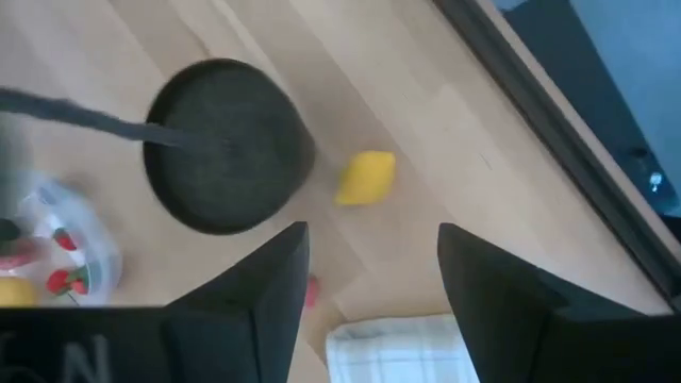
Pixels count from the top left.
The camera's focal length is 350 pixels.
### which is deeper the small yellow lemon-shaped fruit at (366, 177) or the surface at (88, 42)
surface at (88, 42)

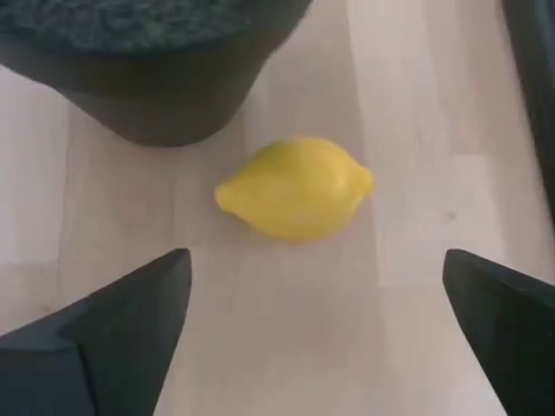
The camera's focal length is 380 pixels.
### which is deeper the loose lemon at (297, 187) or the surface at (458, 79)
surface at (458, 79)

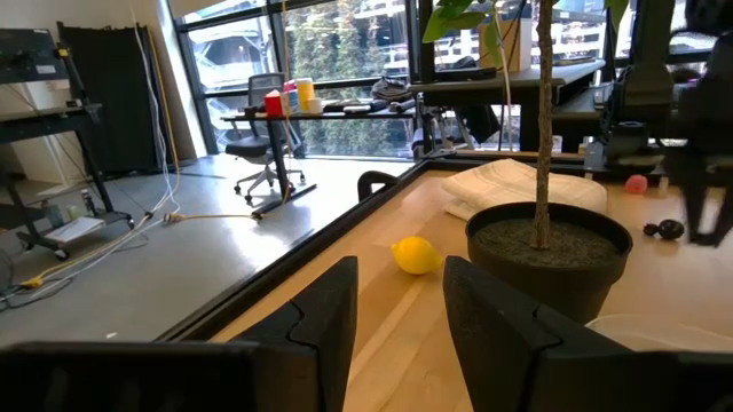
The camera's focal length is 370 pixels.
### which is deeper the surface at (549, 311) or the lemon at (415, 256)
lemon at (415, 256)

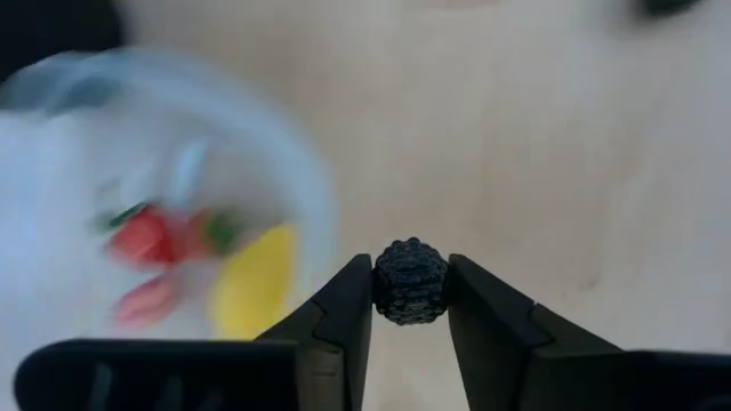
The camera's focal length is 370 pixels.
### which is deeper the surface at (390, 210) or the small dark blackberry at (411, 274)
surface at (390, 210)

